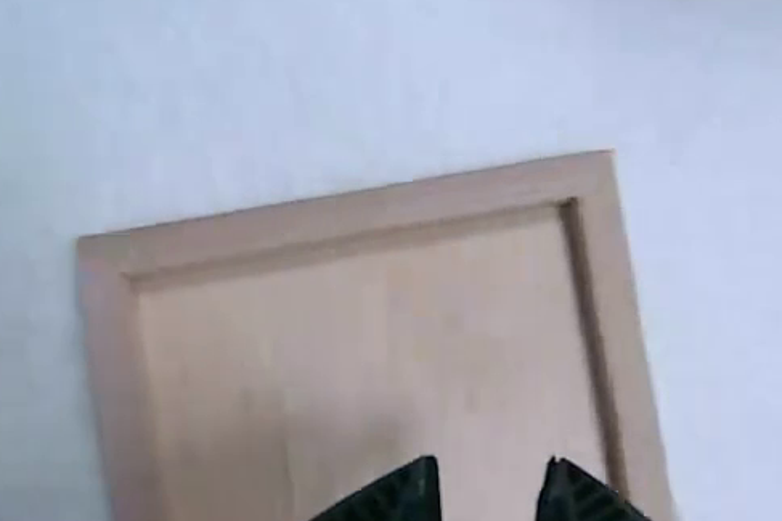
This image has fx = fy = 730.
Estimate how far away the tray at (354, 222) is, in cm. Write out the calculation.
Real size ≈ 14.0 cm
Edges: (111, 508), (655, 414)
Size in pixels = √((655 - 111)² + (508 - 414)²) = 552 px
Distance from the camera = focal length · real size / size in pixels = 730 · 14.0 / 552 = 18.5 cm
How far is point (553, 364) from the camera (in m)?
0.192
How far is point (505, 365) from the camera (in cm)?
19.2
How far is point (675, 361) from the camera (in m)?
0.196
